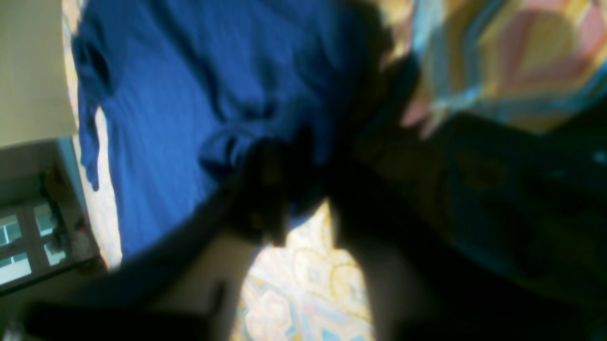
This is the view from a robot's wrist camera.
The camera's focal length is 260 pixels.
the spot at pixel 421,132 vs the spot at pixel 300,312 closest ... spot at pixel 421,132
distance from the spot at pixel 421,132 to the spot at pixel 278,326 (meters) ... 0.161
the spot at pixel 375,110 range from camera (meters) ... 0.093
